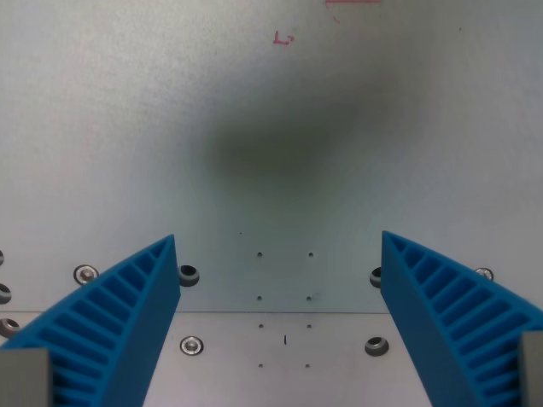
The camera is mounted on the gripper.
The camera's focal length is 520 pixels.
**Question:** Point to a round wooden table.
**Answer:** Not in frame

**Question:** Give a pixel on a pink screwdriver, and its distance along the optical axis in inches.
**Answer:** Pink screwdriver not found

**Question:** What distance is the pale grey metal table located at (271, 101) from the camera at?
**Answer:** 14.0 inches

